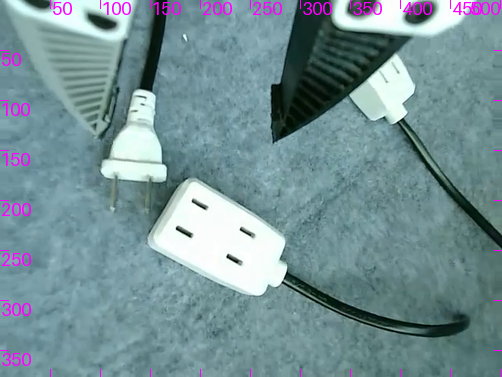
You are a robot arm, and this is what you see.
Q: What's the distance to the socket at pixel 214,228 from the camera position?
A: In camera coordinates, the socket at pixel 214,228 has a depth of 13.7 cm.
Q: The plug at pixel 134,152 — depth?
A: The picture puts the plug at pixel 134,152 at a depth of 14.3 cm.
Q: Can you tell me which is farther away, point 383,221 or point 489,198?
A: Comparing point 383,221 with point 489,198, the object at greater depth is point 489,198.
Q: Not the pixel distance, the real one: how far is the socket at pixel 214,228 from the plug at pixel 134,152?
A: The real-world distance between the socket at pixel 214,228 and the plug at pixel 134,152 is approximately 4.5 cm.
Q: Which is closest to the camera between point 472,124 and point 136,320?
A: Of point 472,124 and point 136,320, the camera is closer to point 136,320.
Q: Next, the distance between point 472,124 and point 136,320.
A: The vector from point 472,124 to point 136,320 has a length of 24.3 cm.
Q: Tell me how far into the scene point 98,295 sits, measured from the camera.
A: The range from the camera to point 98,295 is 13.3 cm.
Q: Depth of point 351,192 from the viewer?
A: By my estimate, point 351,192 is 19.2 cm from the camera.
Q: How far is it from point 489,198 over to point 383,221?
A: The segment joining point 489,198 and point 383,221 has a length of 9.3 cm.
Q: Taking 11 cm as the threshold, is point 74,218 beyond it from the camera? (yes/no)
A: Yes
